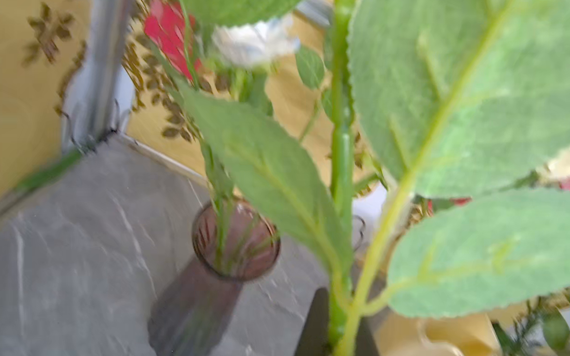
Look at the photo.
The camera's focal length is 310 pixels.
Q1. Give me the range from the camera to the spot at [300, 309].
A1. Roughly 585 millimetres.

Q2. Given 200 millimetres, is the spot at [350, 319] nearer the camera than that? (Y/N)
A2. Y.

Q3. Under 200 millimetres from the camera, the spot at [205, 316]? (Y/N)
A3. N.

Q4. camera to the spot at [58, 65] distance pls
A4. Roughly 487 millimetres.

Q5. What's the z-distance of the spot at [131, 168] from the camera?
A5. Roughly 617 millimetres.

